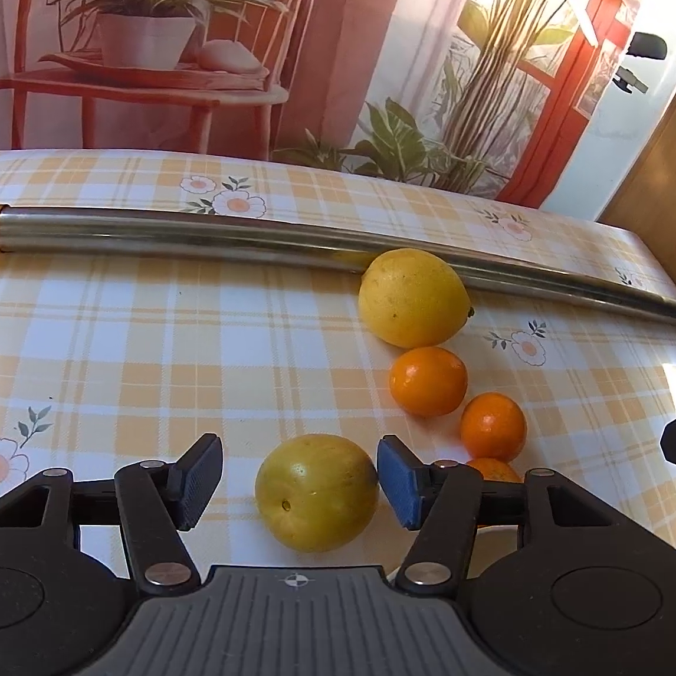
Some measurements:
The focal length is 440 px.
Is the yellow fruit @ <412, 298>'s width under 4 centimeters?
no
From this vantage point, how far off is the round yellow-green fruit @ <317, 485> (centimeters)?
The round yellow-green fruit @ <317, 485> appears at a camera distance of 13.8 centimeters.
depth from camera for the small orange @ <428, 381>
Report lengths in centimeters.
From the lens, the small orange @ <428, 381> is about 20.6 centimeters away.
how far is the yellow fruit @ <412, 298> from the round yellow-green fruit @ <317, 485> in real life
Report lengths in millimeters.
The round yellow-green fruit @ <317, 485> and the yellow fruit @ <412, 298> sit about 115 millimeters from each other.
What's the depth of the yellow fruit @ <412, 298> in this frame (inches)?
The camera is separated from the yellow fruit @ <412, 298> by 8.5 inches.
